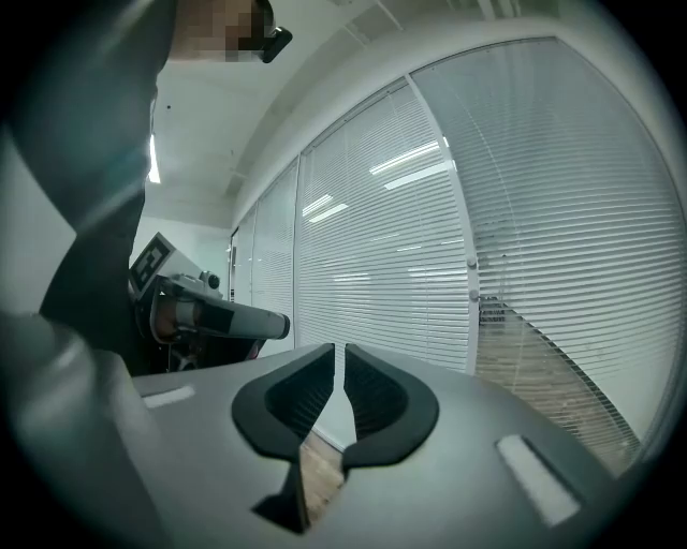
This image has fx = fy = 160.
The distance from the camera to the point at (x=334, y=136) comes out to 35.6 in.
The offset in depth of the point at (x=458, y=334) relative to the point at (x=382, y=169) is -8.8 in.
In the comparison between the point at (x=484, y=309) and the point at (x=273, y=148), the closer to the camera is the point at (x=484, y=309).
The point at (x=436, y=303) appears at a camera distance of 19.1 in.
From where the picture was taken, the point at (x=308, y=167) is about 41.6 in away.
